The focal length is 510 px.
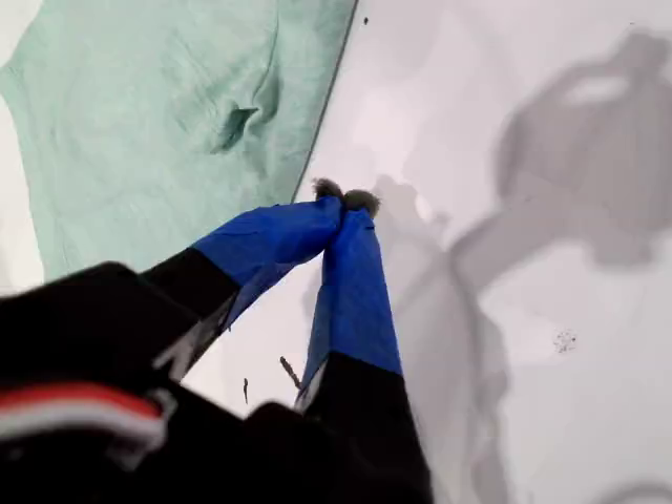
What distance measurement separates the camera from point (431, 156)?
17.8 centimetres

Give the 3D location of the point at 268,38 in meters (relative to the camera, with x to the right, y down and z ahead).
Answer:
(-0.028, -0.093, 0.224)

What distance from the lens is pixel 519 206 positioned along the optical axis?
0.526 feet

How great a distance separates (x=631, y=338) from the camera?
0.463 feet

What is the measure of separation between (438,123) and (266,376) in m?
0.12

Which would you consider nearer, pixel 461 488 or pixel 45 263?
pixel 461 488

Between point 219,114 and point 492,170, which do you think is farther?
point 219,114

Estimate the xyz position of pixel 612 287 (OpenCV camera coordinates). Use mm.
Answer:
(78, 10, 145)

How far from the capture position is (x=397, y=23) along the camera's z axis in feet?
0.63

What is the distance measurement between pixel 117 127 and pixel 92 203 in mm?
58

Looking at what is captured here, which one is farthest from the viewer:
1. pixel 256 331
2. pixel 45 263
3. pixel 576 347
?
pixel 45 263

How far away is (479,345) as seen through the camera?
163mm

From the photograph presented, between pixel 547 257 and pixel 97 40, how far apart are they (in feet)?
1.10

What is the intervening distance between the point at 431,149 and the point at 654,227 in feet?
0.23

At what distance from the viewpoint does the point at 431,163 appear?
0.584 feet

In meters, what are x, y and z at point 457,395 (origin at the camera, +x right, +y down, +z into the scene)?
(0.040, 0.046, 0.166)

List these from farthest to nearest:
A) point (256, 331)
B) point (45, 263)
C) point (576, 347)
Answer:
point (45, 263), point (256, 331), point (576, 347)

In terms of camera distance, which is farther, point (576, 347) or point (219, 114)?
point (219, 114)

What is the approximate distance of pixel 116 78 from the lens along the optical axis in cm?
33.2

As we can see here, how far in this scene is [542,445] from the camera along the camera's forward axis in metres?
0.15

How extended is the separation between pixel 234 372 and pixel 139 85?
18.3cm

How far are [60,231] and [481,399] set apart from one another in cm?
35.4

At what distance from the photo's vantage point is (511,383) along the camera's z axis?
0.515 feet
